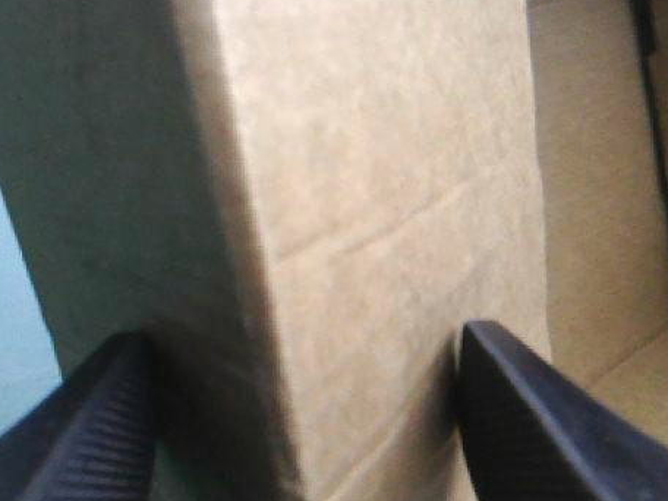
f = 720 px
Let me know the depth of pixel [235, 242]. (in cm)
Roughly 8.5 centimetres from the viewpoint.

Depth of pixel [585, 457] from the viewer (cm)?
Close to 8.0 centimetres.

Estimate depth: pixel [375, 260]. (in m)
Around 0.108 metres.

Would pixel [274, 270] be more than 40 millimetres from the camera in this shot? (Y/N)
Y

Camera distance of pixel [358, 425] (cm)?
10.5 centimetres.

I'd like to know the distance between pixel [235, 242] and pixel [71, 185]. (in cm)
Best guess: 5.1 centimetres.

